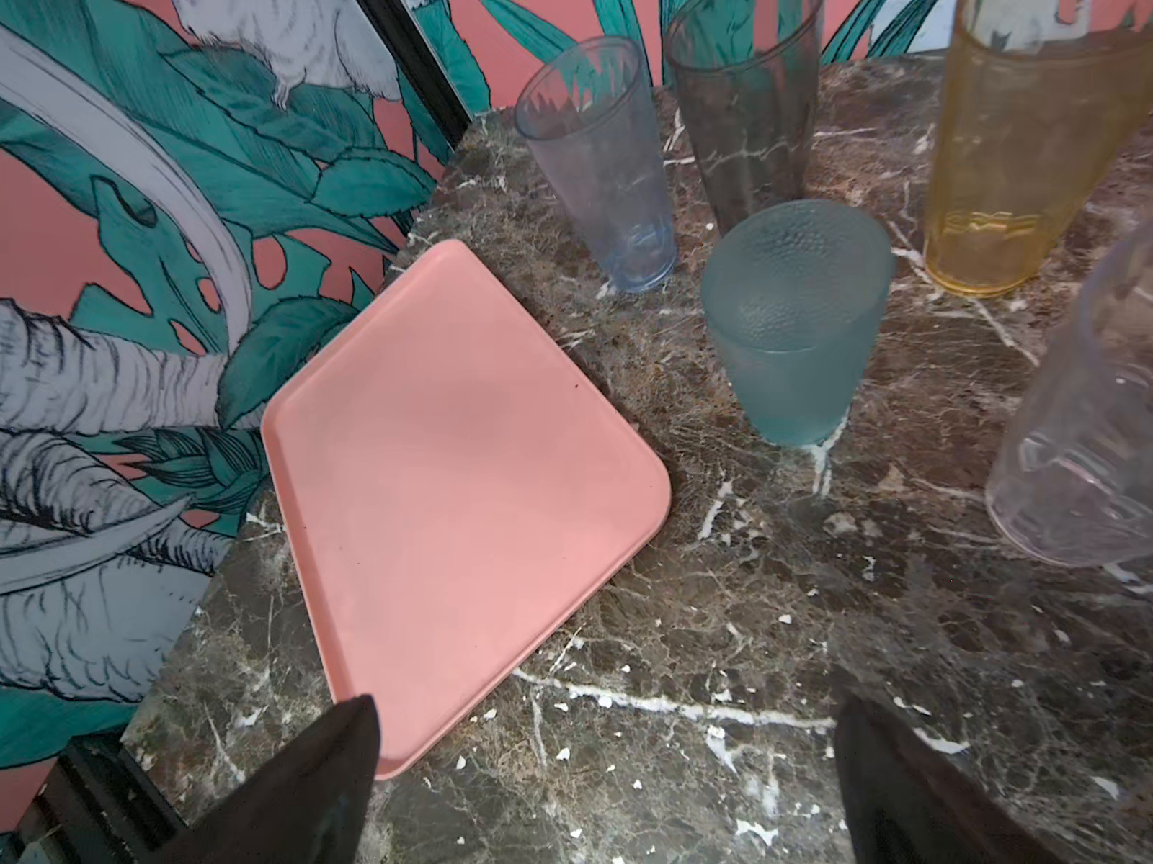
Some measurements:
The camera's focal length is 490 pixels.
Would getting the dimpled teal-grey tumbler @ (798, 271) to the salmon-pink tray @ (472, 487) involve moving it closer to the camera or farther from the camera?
farther
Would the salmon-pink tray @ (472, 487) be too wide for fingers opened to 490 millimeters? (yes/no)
no
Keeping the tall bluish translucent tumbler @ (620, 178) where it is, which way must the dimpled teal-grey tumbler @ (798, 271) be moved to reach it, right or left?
left
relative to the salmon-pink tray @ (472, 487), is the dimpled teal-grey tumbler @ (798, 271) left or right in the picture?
right
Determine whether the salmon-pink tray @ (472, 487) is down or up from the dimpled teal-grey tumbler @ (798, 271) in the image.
down
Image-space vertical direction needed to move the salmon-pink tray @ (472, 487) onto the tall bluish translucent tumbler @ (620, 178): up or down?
up
